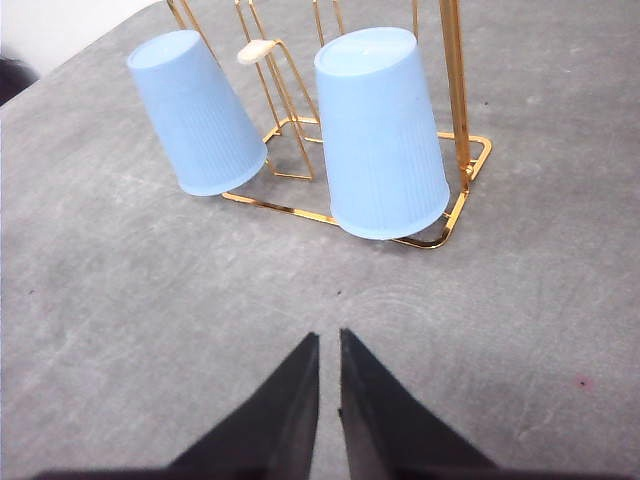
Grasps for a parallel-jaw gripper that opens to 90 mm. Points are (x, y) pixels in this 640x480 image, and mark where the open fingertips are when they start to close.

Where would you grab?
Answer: [[303, 126], [449, 87]]

